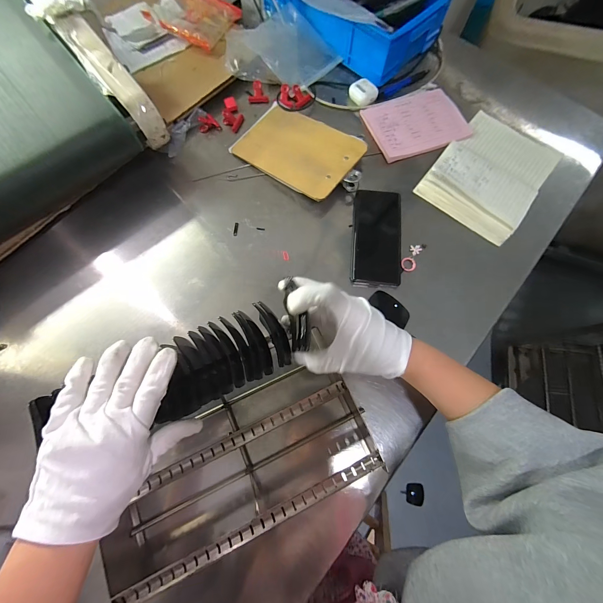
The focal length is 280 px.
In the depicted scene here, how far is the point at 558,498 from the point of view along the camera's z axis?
0.211m

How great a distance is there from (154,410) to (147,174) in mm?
448

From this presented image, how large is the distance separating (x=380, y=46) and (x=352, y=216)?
318 mm

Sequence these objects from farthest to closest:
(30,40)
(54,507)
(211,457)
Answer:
(30,40) > (211,457) > (54,507)

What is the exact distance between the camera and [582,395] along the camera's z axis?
3.053ft

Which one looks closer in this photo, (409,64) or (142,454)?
(142,454)

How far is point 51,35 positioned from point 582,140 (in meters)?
0.923

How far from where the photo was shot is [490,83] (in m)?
0.732

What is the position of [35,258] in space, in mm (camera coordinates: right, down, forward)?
(-430, -70, 446)

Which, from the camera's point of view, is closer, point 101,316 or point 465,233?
point 101,316

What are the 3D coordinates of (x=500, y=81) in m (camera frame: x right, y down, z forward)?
(0.512, -0.564, 0.709)

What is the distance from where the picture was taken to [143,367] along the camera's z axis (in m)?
0.261

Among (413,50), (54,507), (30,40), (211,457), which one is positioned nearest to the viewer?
(54,507)

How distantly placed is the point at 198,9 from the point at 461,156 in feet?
1.955

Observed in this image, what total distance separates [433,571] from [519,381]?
42.57 inches

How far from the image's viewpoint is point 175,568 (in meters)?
0.283

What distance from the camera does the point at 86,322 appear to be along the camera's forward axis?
16.36 inches

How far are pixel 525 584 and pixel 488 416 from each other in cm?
11.4

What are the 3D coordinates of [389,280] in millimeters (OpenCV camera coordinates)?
(139, -34, 435)

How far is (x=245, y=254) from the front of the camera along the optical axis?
453mm

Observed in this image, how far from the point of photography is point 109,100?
0.403 m

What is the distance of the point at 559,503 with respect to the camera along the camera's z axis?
208 mm

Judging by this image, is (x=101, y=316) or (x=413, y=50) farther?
(x=413, y=50)
